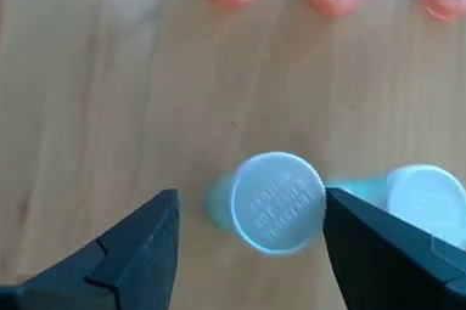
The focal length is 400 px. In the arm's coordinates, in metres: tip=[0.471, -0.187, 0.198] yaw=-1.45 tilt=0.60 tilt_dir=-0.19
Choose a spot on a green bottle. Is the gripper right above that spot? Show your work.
Green bottle: pixel (276, 202)
Spot straight below the gripper: (257, 203)
Error right in the picture ≈ 0.003 m
Error up in the picture ≈ 0.001 m
Picture right, in the arm's axes = (cos(yaw), sin(yaw)) = (cos(-1.45), sin(-1.45)) = (0.121, -0.993)
Picture up, in the arm's axes = (-sin(yaw), cos(yaw)) = (0.993, 0.121)
Move = error right * picture right + error up * picture up = 0.003 * (0.121, -0.993) + 0.001 * (0.993, 0.121) = (0.001, -0.003) m
New position = tip + move = (0.471, -0.187) + (0.001, -0.003) = (0.472, -0.190) m
Length of the move = sqrt(0.001^2 + (-0.003)^2) = 0.003 m
Lined up (within 0.02 m)? 0.003 < 0.02, so yes
